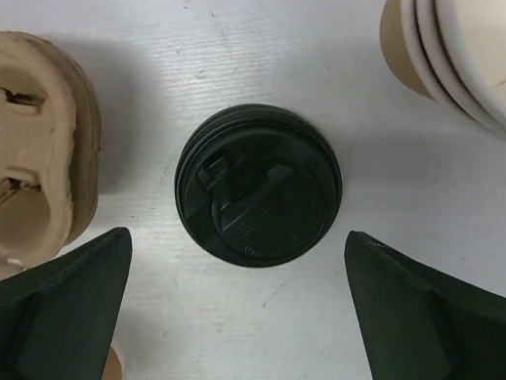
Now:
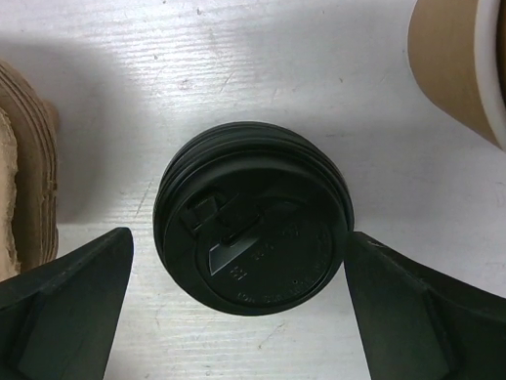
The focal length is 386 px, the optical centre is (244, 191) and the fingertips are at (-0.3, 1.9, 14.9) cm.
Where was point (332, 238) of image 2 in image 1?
[323, 197]
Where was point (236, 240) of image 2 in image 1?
[243, 199]
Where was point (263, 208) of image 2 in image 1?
[266, 169]
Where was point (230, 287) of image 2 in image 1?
[238, 242]
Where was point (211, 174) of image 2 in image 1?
[222, 140]
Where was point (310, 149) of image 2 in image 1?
[303, 123]
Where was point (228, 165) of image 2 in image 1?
[236, 133]
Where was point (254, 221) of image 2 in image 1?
[258, 181]
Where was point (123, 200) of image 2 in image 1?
[149, 172]
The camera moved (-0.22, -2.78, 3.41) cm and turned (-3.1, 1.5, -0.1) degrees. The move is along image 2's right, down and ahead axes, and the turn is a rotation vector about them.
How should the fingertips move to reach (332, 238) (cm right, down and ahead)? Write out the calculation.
In image 1: (323, 197)
Lens distortion: small
With the camera's turn undone = (323, 197) rotated by (3.1, -1.5, 0.1) degrees = (313, 176)
Disparity in y = 176 − 238 = -62 px
Pixels from centre = 176 − 191 = -15 px
Depth = (focal length × move down − pixels from centre × move ahead) ÷ disparity = (386 × (-2.78) − (-15) × 3.41) ÷ (-62) = (-1073.08 − (-51.15)) ÷ (-62) = -1021.93 ÷ (-62) = 16.5 cm
Right of the camera = (x − centre x) × depth ÷ focal length = (332 − 244) × 16.5 ÷ 386 = 3.8 cm
Down from the camera = (y − centre y) × depth ÷ focal length = (238 − 191) × 16.5 ÷ 386 = 2.0 cm
Offset = (right, down, depth) − fingertips = (3.8, 2.0, 16.5) − (-0.3, 1.9, 14.9) = (4.1, 0.1, 1.6) cm
Is that point where the fingertips would close? maybe
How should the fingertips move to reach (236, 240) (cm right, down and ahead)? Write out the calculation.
In image 1: (243, 199)
Lens distortion: small
With the camera's turn undone = (243, 199) rotated by (3.1, -1.5, 0.1) degrees = (233, 178)
Disparity in y = 178 − 240 = -62 px
Pixels from centre = 178 − 191 = -13 px
Depth = (focal length × move down − pixels from centre × move ahead) ÷ disparity = (386 × (-2.78) − (-13) × 3.41) ÷ (-62) = (-1073.08 − (-44.33)) ÷ (-62) = -1028.75 ÷ (-62) = 16.6 cm
Right of the camera = (x − centre x) × depth ÷ focal length = (236 − 244) × 16.6 ÷ 386 = -0.3 cm
Down from the camera = (y − centre y) × depth ÷ focal length = (240 − 191) × 16.6 ÷ 386 = 2.1 cm
Offset = (right, down, depth) − fingertips = (-0.3, 2.1, 16.6) − (-0.3, 1.9, 14.9) = (0.0, 0.2, 1.7) cm
Is that point where the fingertips would close? maybe
